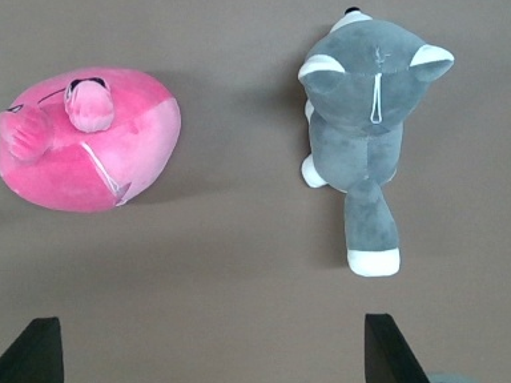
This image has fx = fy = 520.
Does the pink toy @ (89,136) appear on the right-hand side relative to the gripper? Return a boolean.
False
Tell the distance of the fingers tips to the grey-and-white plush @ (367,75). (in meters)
0.336 meters.
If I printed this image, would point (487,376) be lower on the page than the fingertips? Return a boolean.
True.
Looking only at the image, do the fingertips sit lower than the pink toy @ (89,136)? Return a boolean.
True.
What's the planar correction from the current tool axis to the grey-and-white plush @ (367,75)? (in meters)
Right by 0.120 meters and up by 0.081 meters.
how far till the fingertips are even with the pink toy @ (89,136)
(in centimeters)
30.2 centimeters.
